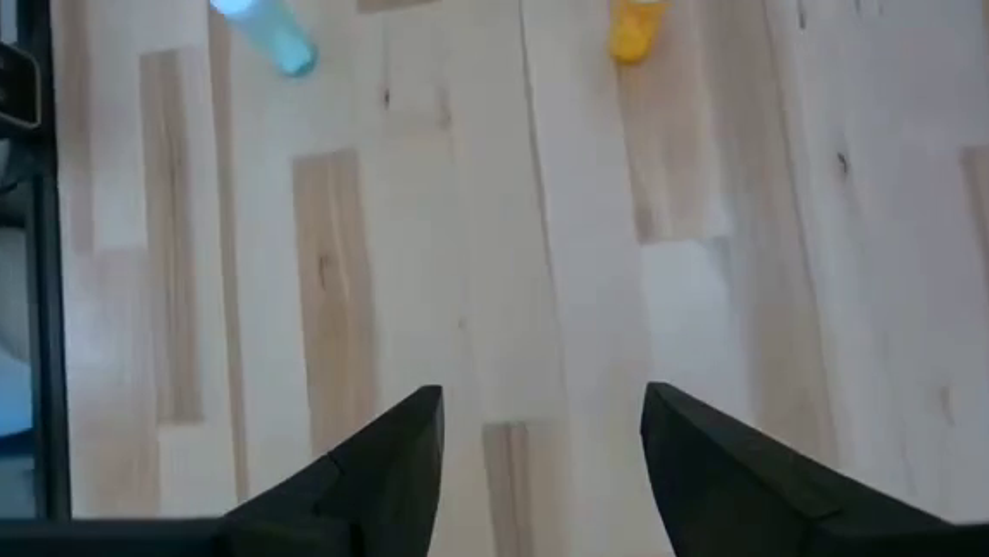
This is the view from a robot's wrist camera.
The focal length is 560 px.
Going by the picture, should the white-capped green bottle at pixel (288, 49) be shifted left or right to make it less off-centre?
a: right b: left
a
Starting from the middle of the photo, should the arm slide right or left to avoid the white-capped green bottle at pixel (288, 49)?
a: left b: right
b
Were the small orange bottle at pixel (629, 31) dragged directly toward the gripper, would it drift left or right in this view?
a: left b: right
a
